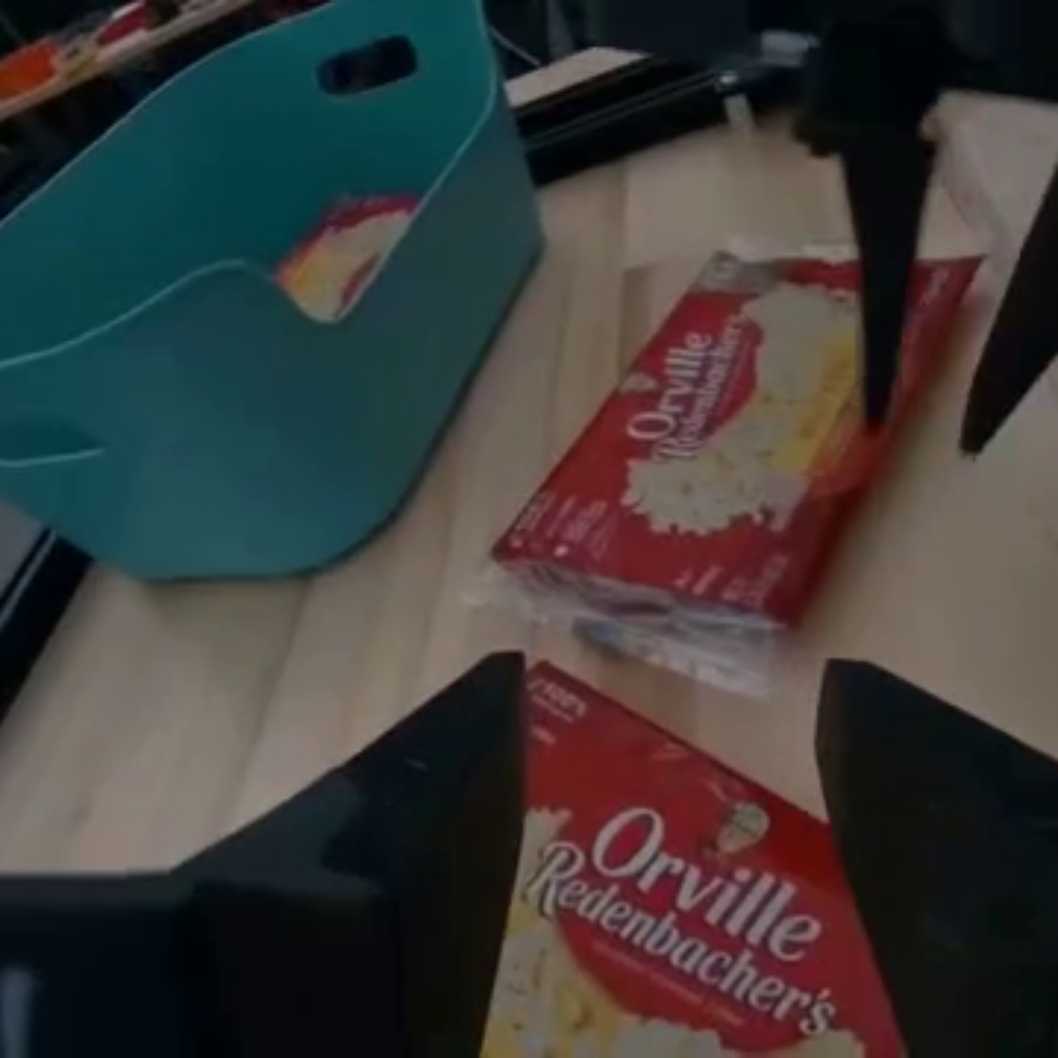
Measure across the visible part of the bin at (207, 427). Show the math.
Physical size ≈ 24.4 cm
Opposite edges: (31, 511), (506, 104)
Apparent size = √((506 − 31)² + (511 − 104)²) = 626 px
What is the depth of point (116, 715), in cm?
33.5
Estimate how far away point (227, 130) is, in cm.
47.4
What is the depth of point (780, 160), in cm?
43.4
